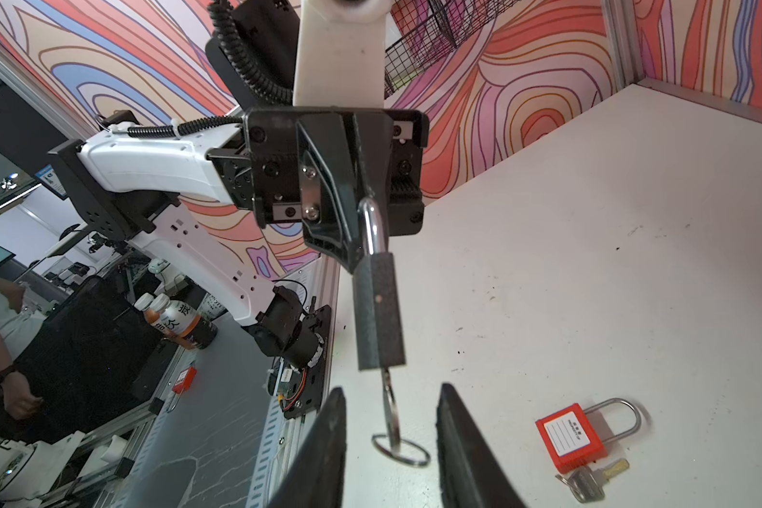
### Would the gripper's fingertips need to travel more than 430 mm in a straight line to reach the padlock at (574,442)? Return JSON.
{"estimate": false}

### Picture the gripper moving 200 mm forward the way it points: would its fingertips end up short of the key? Return JSON.
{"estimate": false}

### Which sideways direction should the gripper take to stay clear of the key? Return JSON.
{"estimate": "left"}

